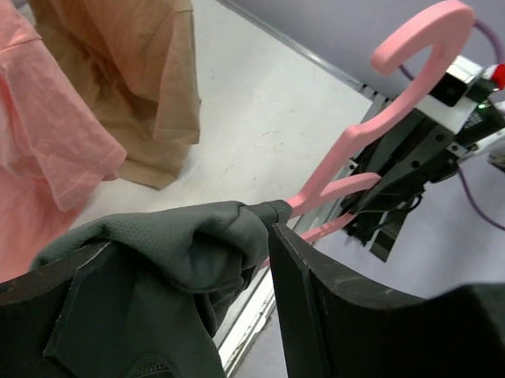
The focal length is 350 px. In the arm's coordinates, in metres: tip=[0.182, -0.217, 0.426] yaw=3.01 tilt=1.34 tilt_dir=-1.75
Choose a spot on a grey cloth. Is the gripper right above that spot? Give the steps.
Grey cloth: pixel (203, 251)
Spot straight below the gripper: (203, 229)
Offset right in the image ~ 0.001 m
Offset up in the image ~ -0.007 m
Image right, in the arm's axes = (cos(yaw), sin(yaw)) = (cos(3.01), sin(3.01)) = (-0.991, 0.131)
Image up, in the arm's axes = (-sin(yaw), cos(yaw)) = (-0.131, -0.991)
Move = offset right * image right + offset up * image up = 0.001 * (-0.991, 0.131) + (-0.007) * (-0.131, -0.991) = (0.000, 0.007) m
Goal = tip + move = (0.182, -0.217) + (0.000, 0.007) = (0.182, -0.210) m
Length of the move = sqrt(0.000**2 + 0.007**2) = 0.007 m
Lined up (within 0.02 m)? 0.007 < 0.02, so yes
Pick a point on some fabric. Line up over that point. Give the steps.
Fabric: pixel (117, 33)
Spot straight below the gripper: (203, 229)
Offset right in the image ~ -0.092 m
Offset up in the image ~ 0.340 m
Image right, in the arm's axes = (cos(yaw), sin(yaw)) = (cos(3.01), sin(3.01)) = (-0.991, 0.131)
Image up, in the arm's axes = (-sin(yaw), cos(yaw)) = (-0.131, -0.991)
Move = offset right * image right + offset up * image up = -0.092 * (-0.991, 0.131) + 0.340 * (-0.131, -0.991) = (0.047, -0.349) m
Goal = tip + move = (0.182, -0.217) + (0.047, -0.349) = (0.229, -0.566) m
Length of the move = sqrt(0.047**2 + (-0.349)**2) = 0.352 m
Lined up to begin with (within 0.02 m)? 0.352 >= 0.02, so no
